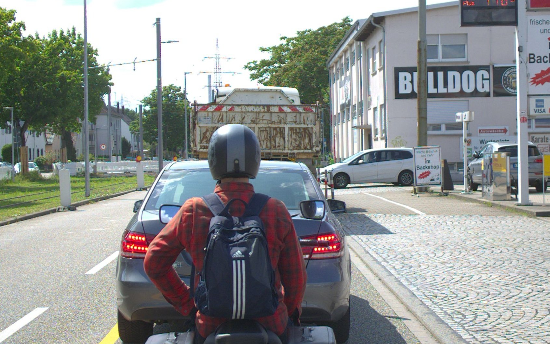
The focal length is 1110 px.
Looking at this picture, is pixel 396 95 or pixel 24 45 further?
pixel 24 45

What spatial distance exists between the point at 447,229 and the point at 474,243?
344 centimetres

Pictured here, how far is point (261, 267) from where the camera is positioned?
467cm

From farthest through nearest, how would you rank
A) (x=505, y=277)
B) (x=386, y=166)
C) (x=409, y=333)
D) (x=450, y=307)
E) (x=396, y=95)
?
(x=396, y=95) > (x=386, y=166) > (x=505, y=277) > (x=450, y=307) > (x=409, y=333)

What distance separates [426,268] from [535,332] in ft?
17.3

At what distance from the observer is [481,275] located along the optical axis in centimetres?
1339

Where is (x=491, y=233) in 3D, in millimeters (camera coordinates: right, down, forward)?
(3737, 1061, 19193)

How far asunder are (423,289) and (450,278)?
1.08m

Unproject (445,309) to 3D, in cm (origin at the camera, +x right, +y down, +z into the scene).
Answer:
(164, 131, 1069)

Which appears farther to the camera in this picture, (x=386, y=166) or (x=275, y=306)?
(x=386, y=166)

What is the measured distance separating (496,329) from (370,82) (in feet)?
178

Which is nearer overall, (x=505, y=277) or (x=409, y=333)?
(x=409, y=333)

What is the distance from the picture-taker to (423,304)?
1122 cm

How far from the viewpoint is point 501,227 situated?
67.9 ft

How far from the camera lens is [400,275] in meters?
13.8

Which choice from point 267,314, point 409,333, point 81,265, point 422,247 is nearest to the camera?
point 267,314

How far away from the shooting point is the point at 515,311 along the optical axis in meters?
10.4

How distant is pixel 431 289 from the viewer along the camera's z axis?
1224 cm

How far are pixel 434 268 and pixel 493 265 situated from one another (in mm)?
767

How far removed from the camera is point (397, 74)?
49529 millimetres

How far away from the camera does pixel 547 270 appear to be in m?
13.5

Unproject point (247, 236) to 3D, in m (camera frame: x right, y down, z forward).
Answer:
(-0.12, 0.27, 4.76)

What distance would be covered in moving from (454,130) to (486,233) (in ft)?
101
